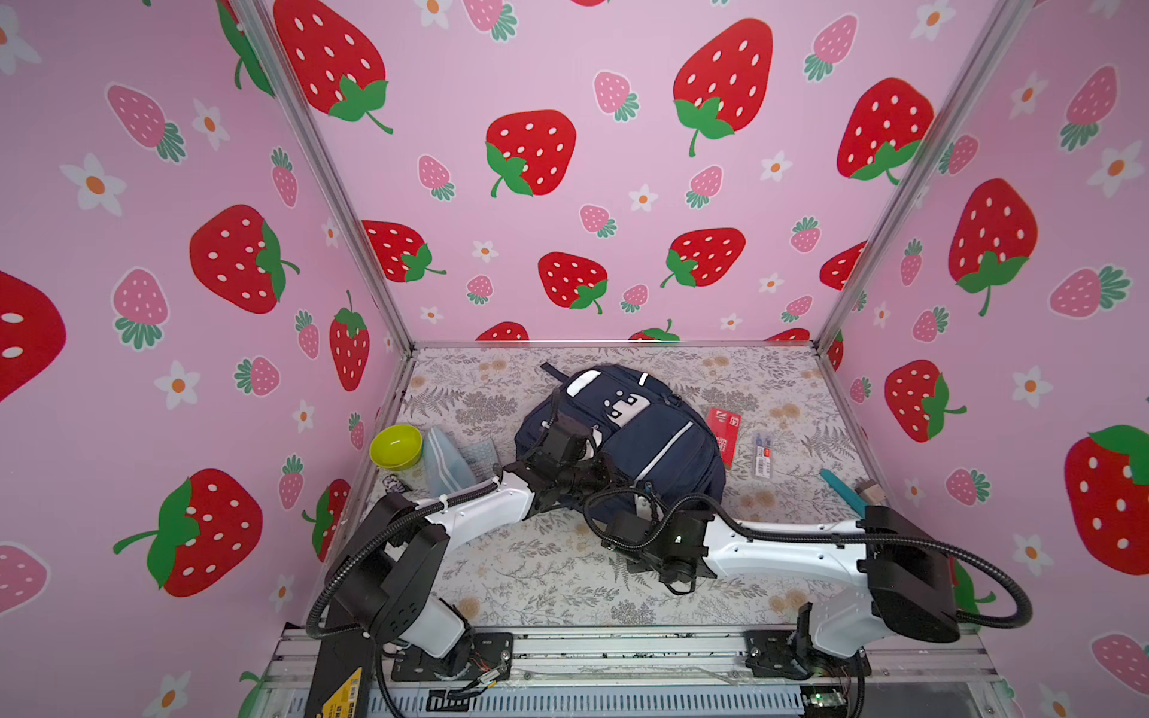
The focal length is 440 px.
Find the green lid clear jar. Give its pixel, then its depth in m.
(407, 447), 0.978 m
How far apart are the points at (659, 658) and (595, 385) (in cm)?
58.0
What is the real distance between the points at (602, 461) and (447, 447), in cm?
38.0
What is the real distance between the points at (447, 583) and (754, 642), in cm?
57.1
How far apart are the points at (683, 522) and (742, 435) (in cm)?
52.5
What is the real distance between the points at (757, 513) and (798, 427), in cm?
26.9
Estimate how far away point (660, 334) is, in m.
1.26
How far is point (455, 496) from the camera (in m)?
0.54
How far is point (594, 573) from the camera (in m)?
0.85
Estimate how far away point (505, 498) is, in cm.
58.6
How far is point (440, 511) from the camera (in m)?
0.50
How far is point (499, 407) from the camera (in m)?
1.11
